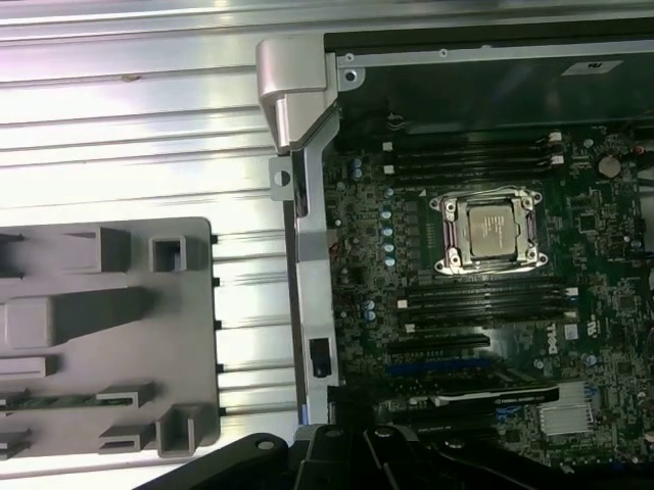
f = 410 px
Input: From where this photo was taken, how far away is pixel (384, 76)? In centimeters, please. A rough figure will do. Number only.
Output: 23
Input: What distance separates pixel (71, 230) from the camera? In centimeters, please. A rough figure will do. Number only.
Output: 33
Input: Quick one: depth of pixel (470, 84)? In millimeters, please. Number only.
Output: 256
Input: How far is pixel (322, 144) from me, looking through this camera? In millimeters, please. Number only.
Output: 225
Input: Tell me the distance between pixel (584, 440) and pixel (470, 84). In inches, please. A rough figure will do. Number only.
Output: 13
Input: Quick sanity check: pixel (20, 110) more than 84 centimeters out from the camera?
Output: no
